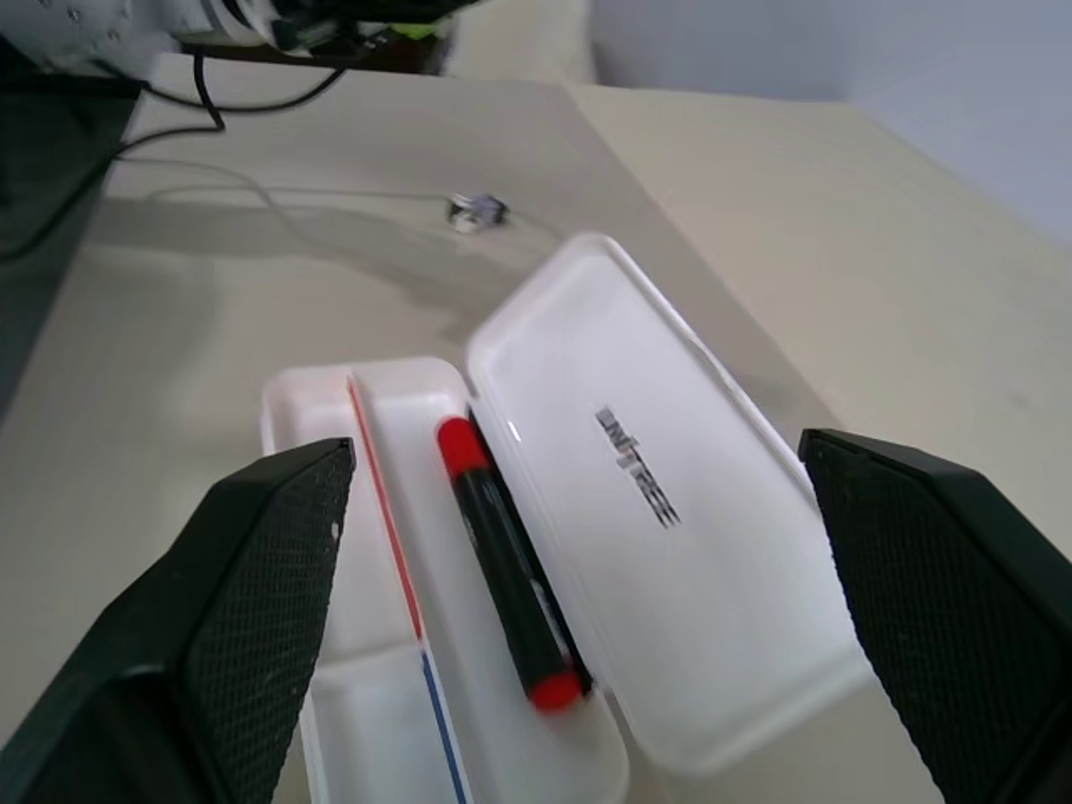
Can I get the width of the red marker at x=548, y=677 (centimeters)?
1.5 centimeters.
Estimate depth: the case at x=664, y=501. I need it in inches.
8.9 inches.
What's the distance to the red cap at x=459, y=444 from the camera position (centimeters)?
27.0 centimeters.
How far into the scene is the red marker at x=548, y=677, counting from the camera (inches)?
8.0 inches.
